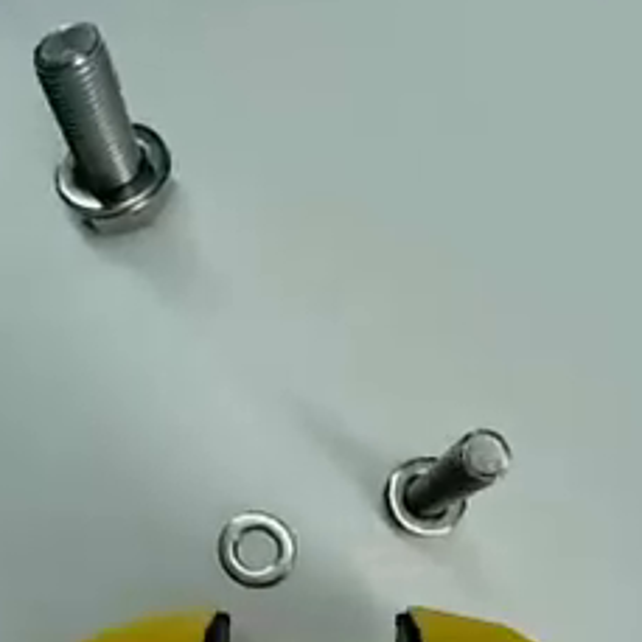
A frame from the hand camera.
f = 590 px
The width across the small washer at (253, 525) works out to 0.019 m.
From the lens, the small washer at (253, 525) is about 0.148 m away.
